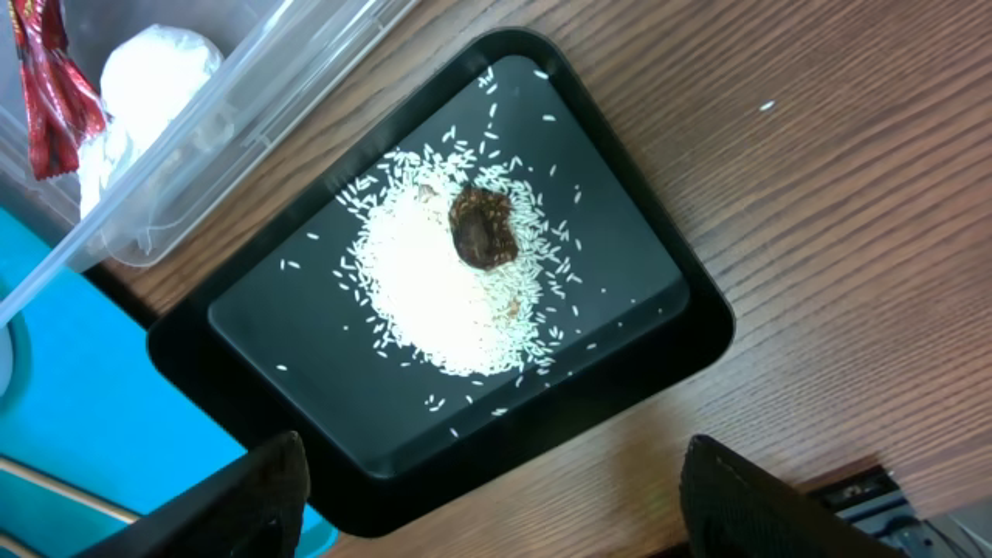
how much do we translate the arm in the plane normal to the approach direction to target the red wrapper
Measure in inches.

The move is 7.9 inches left and 1.6 inches up.

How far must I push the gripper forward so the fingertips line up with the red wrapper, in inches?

6.8 inches forward.

